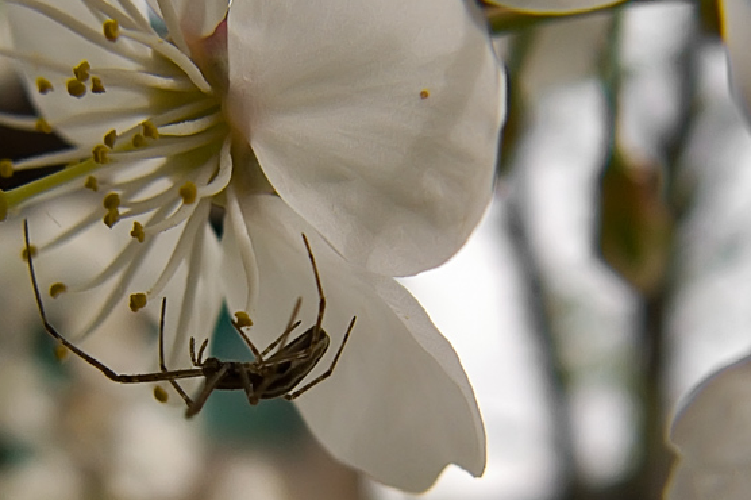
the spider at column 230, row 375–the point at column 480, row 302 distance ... 0.011 m
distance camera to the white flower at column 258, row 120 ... 0.050 m
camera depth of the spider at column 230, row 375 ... 0.055 m
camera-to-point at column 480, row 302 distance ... 0.058 m
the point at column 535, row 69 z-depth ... 0.055 m
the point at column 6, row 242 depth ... 0.060 m
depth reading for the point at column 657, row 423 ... 0.058 m
